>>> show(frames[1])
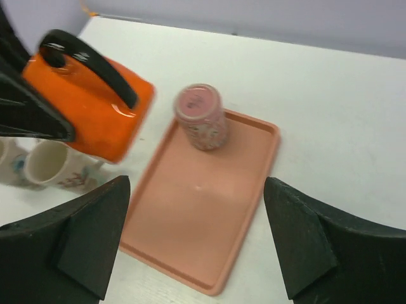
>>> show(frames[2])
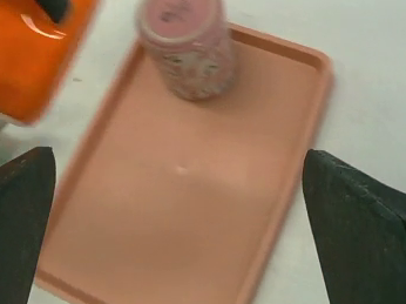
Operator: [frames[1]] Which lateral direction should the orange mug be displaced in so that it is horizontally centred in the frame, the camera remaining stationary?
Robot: right
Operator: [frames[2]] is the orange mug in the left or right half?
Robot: left
